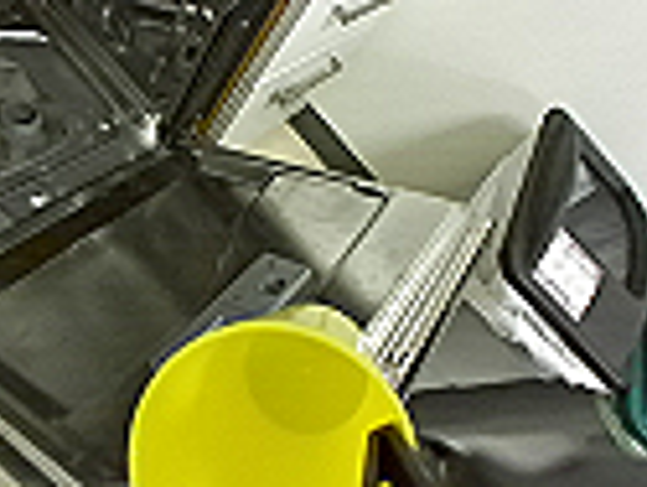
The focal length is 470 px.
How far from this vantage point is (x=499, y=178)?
91.6 centimetres

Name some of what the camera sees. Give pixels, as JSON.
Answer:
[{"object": "dishwasher door", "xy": [75, 292]}]

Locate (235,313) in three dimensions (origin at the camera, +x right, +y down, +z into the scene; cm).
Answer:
(-9.9, 7.9, 52.9)

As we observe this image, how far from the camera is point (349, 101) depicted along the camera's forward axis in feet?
4.303

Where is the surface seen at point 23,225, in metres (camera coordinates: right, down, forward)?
(-0.490, -0.030, 0.763)

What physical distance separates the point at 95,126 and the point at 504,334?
828 millimetres

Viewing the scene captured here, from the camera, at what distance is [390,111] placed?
1.255 meters

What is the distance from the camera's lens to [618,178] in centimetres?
100.1

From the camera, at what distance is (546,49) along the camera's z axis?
97.8 cm

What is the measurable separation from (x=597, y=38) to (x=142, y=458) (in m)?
1.075

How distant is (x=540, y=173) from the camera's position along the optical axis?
2.574 feet

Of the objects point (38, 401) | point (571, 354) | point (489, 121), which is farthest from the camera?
point (489, 121)

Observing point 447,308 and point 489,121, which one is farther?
point 489,121

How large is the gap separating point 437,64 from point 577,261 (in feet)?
2.050

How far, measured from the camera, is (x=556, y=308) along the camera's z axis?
0.670 metres

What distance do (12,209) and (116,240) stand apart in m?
0.206

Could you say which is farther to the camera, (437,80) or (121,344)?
(437,80)

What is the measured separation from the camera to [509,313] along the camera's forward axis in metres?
0.688
